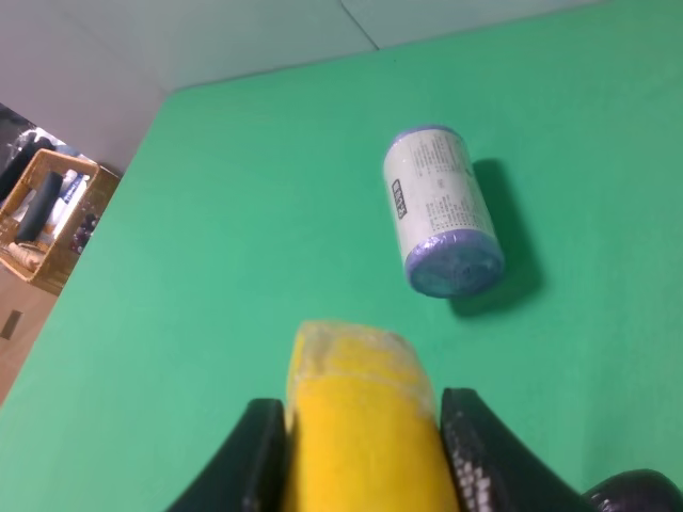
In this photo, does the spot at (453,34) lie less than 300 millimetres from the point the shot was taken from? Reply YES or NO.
NO.
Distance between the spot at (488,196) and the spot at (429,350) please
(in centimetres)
11.7 centimetres.
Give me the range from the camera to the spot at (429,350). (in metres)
0.424 metres.
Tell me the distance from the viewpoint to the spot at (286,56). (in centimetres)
67.1 centimetres.
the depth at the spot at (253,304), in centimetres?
54.0 centimetres.
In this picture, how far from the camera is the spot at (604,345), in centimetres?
36.2 centimetres.
